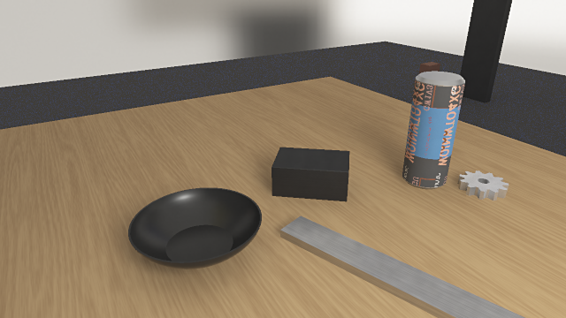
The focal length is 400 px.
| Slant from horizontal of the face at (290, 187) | 90 degrees |
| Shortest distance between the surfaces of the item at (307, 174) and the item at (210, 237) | 56 mm |
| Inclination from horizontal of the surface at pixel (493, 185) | 1 degree |
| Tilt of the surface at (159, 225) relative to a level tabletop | 40 degrees |
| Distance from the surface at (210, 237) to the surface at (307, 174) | 129 mm |
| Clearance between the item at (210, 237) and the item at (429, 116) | 203 mm |
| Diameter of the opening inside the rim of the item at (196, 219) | 118 mm |
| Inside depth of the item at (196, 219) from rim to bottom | 28 mm |
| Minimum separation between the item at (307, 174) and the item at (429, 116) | 69 mm |
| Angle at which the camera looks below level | 25 degrees |
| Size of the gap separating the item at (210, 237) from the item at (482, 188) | 253 mm |
